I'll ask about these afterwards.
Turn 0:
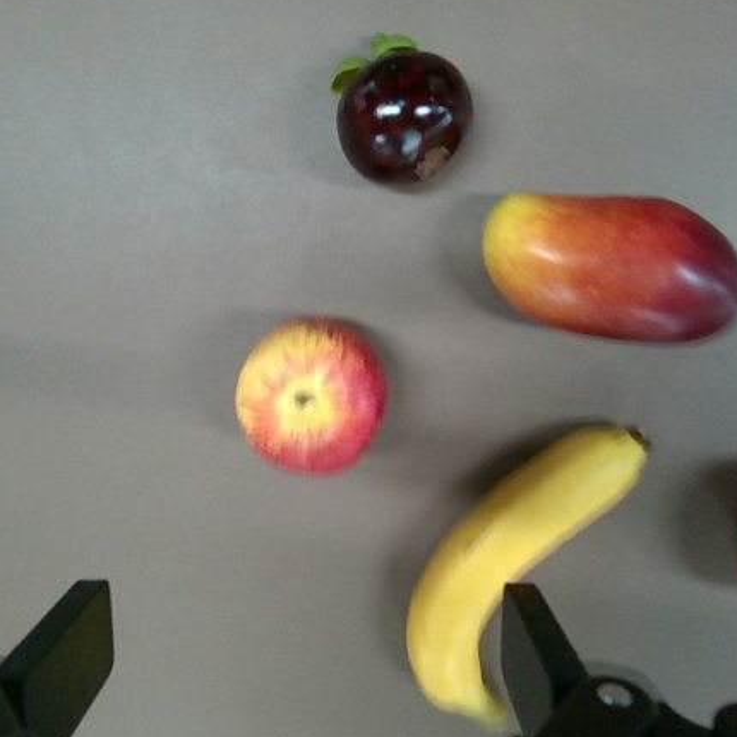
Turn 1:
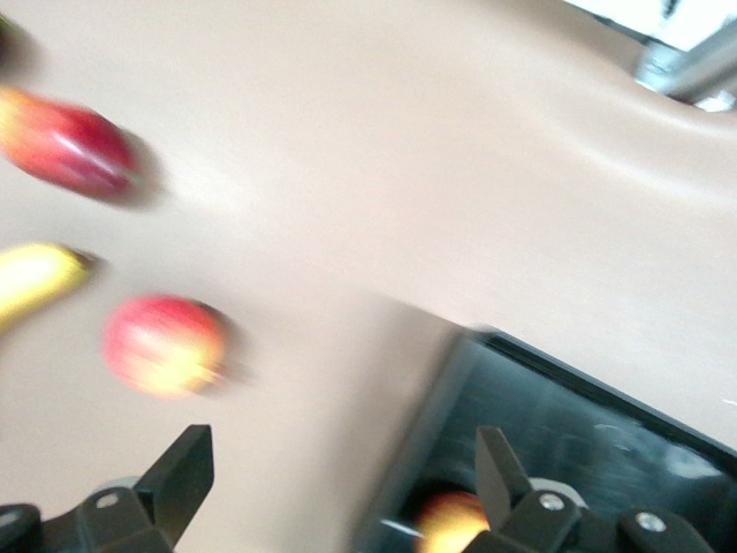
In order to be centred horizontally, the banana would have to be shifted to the right.
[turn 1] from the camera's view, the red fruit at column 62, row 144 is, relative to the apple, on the left.
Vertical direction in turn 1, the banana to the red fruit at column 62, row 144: up.
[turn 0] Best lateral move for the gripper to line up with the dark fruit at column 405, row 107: right.
